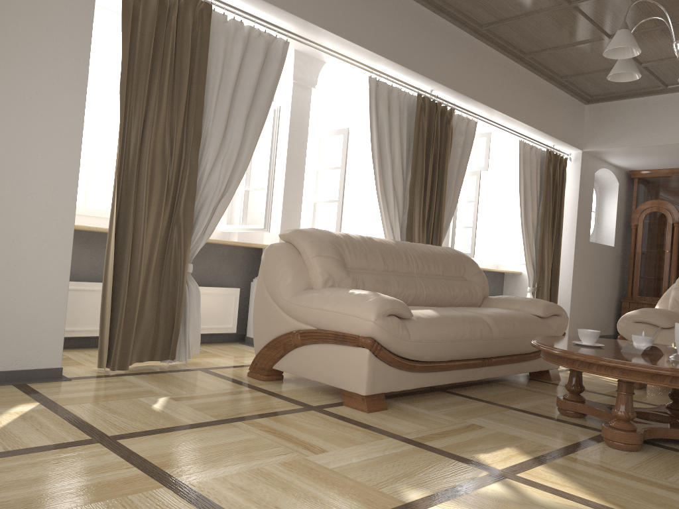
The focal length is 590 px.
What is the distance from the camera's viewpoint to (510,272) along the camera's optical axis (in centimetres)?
729

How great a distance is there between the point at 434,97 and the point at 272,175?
1803 mm

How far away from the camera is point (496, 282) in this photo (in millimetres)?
7535

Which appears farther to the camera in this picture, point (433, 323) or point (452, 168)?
point (452, 168)

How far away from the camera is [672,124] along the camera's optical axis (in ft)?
20.9

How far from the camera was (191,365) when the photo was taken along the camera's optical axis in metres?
3.59

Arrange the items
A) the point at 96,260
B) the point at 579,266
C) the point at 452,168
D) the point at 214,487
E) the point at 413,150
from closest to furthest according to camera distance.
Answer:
the point at 214,487 → the point at 96,260 → the point at 413,150 → the point at 452,168 → the point at 579,266

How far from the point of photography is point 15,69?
2.73 m

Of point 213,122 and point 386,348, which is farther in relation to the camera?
point 213,122

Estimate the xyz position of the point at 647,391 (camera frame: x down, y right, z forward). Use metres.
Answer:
(0.94, 2.11, 4.04)

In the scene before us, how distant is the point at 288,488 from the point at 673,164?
7334mm

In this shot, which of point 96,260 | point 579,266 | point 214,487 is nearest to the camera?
point 214,487

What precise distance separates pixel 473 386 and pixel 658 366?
1.46 meters

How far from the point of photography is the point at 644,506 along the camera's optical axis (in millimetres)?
1869

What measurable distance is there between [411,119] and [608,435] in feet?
10.6

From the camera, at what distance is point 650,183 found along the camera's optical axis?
308 inches

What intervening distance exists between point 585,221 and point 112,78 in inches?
221

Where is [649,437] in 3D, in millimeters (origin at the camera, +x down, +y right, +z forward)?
(802, 1360, 2580)

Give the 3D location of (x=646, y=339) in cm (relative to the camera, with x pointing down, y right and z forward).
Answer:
(39, 142, 272)

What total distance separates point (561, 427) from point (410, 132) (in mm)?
2956

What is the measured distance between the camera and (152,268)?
11.1 feet

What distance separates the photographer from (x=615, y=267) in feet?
26.1

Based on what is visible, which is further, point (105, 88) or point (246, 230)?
point (246, 230)
